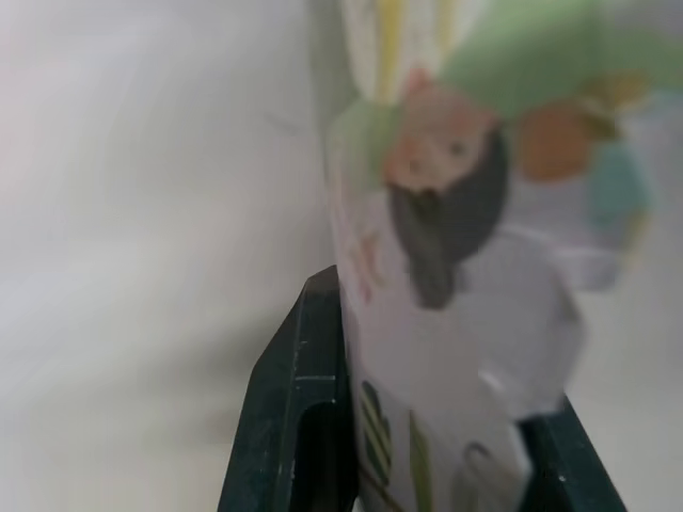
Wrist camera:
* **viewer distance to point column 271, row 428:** 6.0 centimetres
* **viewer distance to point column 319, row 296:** 7.4 centimetres
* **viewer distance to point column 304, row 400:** 6.0 centimetres
